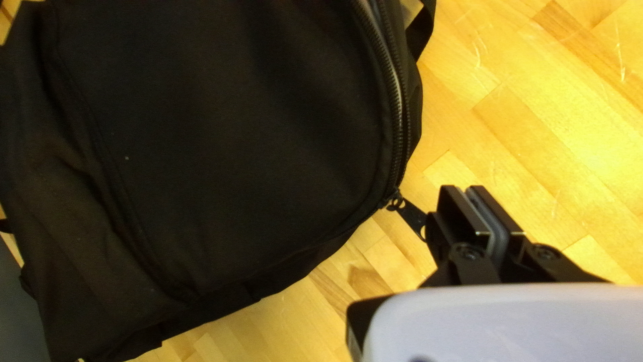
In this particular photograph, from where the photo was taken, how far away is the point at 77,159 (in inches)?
8.74

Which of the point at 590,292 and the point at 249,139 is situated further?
the point at 249,139

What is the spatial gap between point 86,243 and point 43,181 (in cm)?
4.8

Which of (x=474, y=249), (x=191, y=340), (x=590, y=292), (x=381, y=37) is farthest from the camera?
(x=191, y=340)

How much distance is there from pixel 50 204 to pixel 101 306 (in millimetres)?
70

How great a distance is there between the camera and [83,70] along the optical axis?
0.230m

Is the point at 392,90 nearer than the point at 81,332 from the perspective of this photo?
Yes

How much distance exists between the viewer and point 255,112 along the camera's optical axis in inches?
7.98

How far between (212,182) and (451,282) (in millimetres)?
151

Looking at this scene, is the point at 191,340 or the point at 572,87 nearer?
the point at 572,87

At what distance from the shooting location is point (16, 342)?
20.28 inches

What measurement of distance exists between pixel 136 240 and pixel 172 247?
0.98 inches

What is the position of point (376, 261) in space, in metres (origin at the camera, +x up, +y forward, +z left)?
(-0.063, 0.301, -0.048)

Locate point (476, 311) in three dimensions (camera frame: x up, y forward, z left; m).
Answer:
(-0.027, 0.075, -0.033)

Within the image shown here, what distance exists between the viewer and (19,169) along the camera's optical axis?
217 mm

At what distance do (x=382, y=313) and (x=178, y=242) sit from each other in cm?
16.7

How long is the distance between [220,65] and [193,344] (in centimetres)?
31.3

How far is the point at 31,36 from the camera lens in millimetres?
234

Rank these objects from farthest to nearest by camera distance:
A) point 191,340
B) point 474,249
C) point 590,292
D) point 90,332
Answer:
1. point 191,340
2. point 90,332
3. point 474,249
4. point 590,292

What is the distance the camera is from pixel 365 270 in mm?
305

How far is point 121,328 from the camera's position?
210 mm

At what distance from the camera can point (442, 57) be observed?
26.6 cm

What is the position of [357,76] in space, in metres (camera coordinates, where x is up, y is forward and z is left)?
(0.058, 0.182, -0.020)
